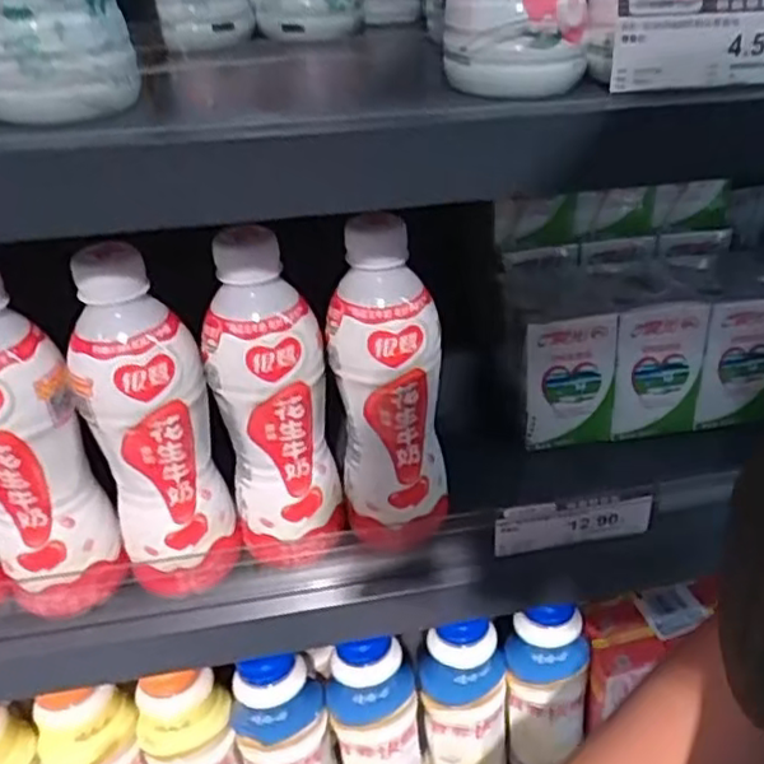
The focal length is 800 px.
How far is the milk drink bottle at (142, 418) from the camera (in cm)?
43.4
